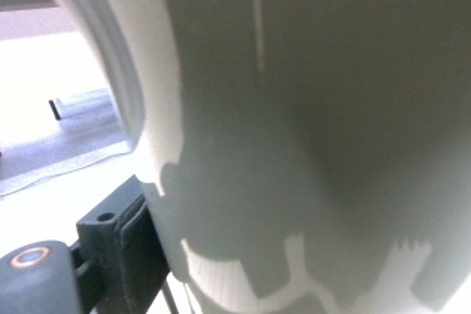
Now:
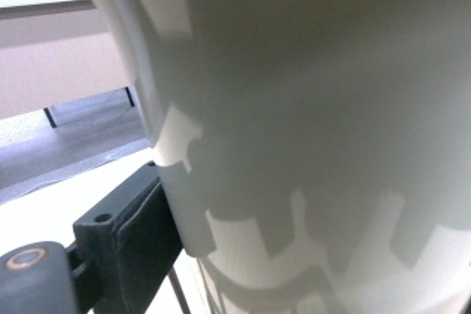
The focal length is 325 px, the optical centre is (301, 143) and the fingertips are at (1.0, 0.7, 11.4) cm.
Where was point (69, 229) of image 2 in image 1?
[73, 228]
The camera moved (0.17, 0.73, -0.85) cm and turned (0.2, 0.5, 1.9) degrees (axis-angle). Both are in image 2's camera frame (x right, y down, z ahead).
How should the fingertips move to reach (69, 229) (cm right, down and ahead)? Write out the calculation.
Same point in image 1: (73, 228)
Lens distortion: small
Corrected for the turn = (73, 228) rotated by (-0.2, -0.5, -1.9) degrees = (72, 237)
Parallax in y = 237 − 229 = 8 px, too small to triangulate
Estimated depth ≈ 26.1 cm
Right of the camera ≈ -18.9 cm
Down from the camera ≈ 7.1 cm
From the fingertips = (right, down, depth) − fingertips = (-18.9, 7.1, 26.1) − (1.0, 0.7, 11.4) = (-19.9, 6.4, 14.7) cm
Between the fingers? no
